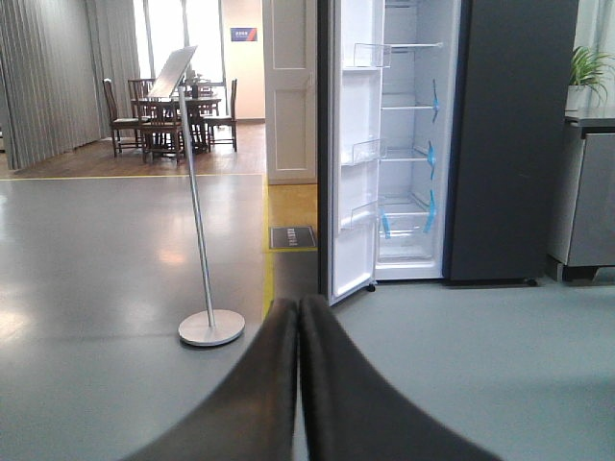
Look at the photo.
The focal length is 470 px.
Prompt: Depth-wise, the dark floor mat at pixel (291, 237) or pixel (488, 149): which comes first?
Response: Pixel (488, 149) is nearer.

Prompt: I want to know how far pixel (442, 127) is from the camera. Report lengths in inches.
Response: It's 87.6 inches away.

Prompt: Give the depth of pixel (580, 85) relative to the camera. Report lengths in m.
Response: Maybe 2.367 metres.

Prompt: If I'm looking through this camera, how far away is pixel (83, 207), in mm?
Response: Roughly 3992 millimetres from the viewpoint.

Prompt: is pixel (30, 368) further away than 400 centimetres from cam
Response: No.

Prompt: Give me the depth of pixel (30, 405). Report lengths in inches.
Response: Somewhere near 60.8 inches.

